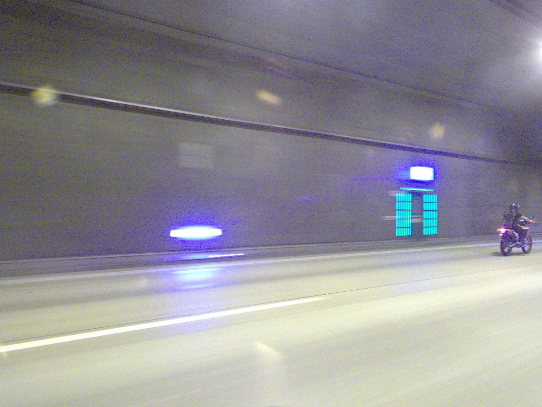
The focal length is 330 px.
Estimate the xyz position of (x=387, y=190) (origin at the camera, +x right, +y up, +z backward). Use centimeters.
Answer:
(485, 52, -1387)

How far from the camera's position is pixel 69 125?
324 inches

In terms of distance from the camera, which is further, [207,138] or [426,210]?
[426,210]

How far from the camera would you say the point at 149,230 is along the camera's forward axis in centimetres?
917

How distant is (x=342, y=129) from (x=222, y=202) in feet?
18.3

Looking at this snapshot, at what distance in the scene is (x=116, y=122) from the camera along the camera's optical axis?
8780 millimetres

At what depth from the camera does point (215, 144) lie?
400 inches

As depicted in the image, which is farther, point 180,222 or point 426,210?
point 426,210

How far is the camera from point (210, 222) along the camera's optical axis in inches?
394

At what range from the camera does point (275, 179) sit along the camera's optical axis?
1114 cm

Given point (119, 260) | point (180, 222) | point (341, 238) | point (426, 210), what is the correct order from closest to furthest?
point (119, 260), point (180, 222), point (341, 238), point (426, 210)

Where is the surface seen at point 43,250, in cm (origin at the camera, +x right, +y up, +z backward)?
(-535, -107, -792)

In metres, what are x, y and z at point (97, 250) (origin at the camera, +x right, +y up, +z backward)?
(-4.39, -1.13, -8.51)

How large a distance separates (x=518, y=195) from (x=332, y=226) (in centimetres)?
1445

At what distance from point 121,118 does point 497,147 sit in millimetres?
19076

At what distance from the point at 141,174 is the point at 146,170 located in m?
0.18

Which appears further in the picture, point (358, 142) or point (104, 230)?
point (358, 142)

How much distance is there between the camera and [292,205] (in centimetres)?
1151

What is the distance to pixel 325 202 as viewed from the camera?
12.3 meters

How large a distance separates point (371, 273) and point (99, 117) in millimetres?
7591

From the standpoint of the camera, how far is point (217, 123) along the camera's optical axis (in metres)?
10.2

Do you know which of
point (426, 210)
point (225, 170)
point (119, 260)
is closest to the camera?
point (119, 260)

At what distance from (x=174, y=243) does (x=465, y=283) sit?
23.6ft
